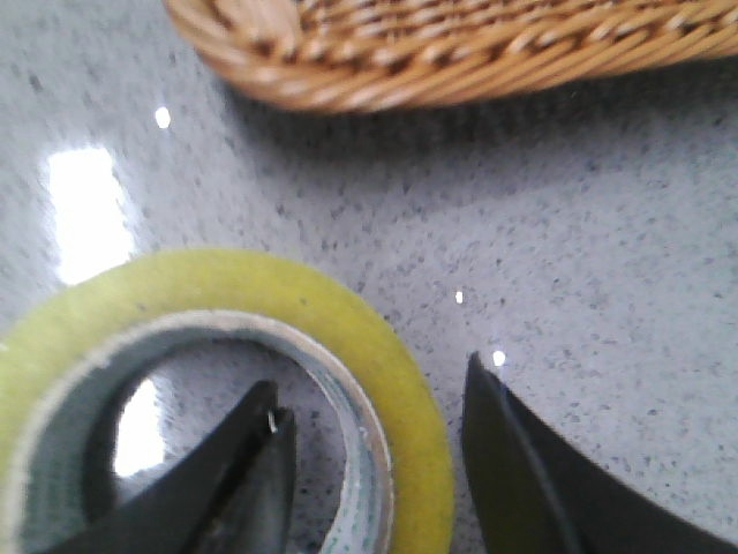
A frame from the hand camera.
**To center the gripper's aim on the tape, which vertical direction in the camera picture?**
up

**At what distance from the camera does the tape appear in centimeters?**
13.2

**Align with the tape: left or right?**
left

